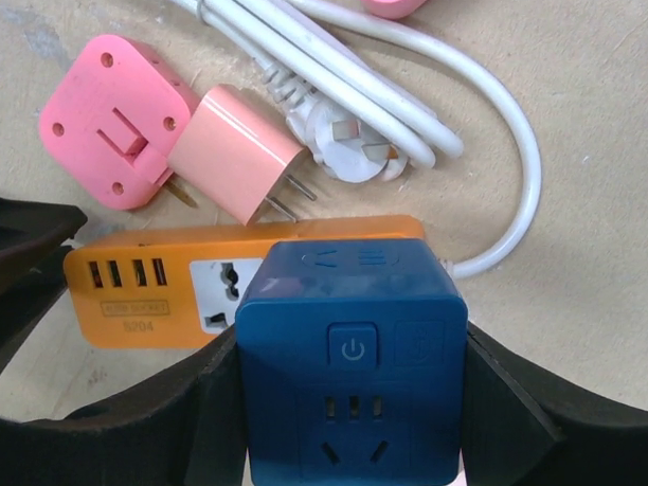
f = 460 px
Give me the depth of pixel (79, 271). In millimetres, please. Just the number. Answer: 210
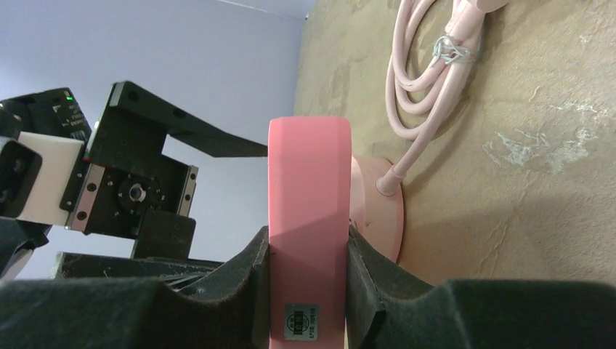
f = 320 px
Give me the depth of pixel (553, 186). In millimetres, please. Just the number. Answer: 111
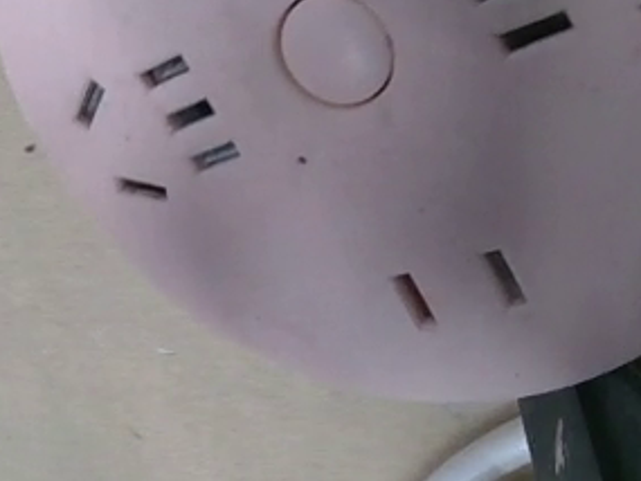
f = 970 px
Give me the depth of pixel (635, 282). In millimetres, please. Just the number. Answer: 109
